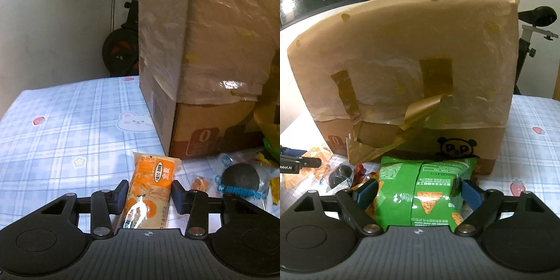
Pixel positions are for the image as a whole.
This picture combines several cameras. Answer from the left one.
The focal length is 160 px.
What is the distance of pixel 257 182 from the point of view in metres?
0.134

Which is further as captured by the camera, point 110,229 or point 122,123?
point 122,123

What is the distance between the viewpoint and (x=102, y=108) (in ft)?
0.960

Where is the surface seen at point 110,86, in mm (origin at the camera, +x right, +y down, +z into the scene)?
(-70, -125, 357)

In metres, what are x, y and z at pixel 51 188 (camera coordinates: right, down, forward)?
(-0.113, 0.060, 0.174)

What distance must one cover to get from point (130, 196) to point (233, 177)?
0.376 feet

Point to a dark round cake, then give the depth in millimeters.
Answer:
[242,177], 146 millimeters

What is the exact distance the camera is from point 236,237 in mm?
47

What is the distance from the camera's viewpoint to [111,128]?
0.819 ft

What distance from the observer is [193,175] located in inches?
7.33

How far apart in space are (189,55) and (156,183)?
0.107 meters

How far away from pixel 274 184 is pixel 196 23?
0.210 meters

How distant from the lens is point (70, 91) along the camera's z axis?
0.353 m

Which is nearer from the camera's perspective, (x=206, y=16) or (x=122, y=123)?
(x=206, y=16)

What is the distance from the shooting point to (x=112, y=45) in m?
1.051

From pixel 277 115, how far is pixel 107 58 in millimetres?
1250

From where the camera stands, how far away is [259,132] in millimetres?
187

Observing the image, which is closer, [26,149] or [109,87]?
[26,149]
